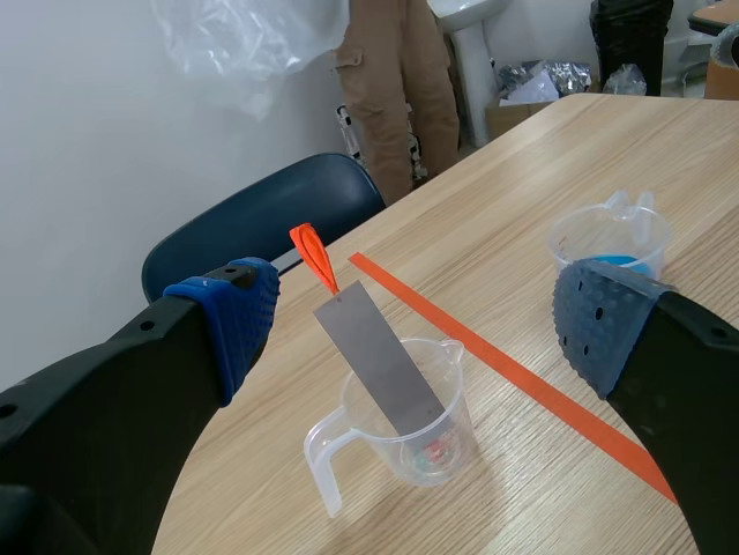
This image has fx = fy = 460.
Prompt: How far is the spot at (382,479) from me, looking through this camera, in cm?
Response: The depth is 36.9 centimeters.

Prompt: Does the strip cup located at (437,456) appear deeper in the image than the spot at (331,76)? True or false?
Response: False

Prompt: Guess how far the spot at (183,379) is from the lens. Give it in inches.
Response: It's 3.5 inches away.

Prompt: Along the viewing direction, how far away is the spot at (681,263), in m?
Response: Maybe 0.436 meters.

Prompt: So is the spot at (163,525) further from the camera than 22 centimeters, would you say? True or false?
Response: True

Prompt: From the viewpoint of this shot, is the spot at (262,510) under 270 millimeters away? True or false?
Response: False

